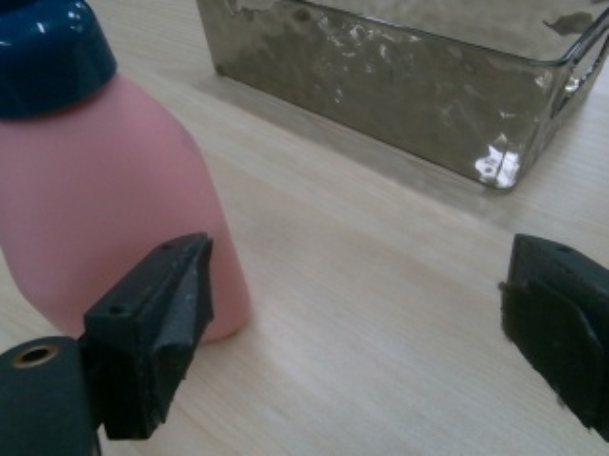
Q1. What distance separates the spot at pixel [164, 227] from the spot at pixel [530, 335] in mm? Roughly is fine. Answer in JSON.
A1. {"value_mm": 103}

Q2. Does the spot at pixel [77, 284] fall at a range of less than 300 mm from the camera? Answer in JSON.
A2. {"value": true}

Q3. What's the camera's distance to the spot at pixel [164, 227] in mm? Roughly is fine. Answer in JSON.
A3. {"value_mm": 128}

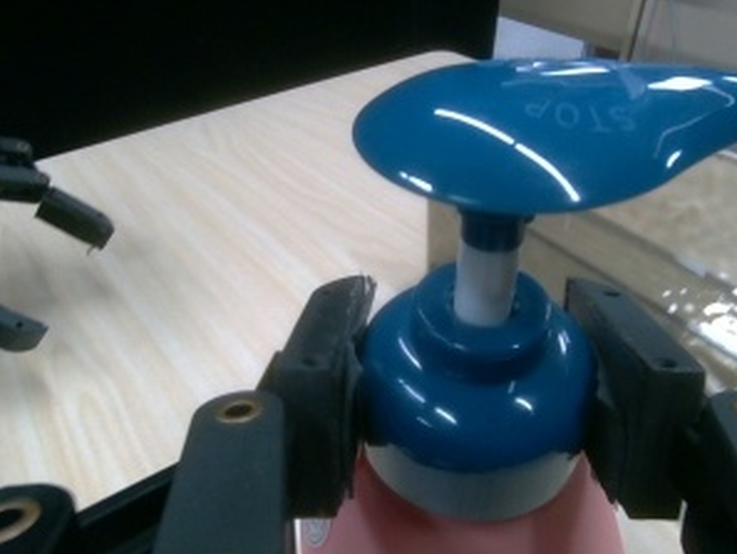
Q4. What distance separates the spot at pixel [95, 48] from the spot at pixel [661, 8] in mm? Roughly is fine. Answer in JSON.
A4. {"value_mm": 1447}

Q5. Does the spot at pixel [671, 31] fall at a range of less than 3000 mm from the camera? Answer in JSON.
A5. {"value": true}

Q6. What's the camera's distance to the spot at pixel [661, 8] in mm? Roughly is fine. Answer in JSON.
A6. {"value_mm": 1471}

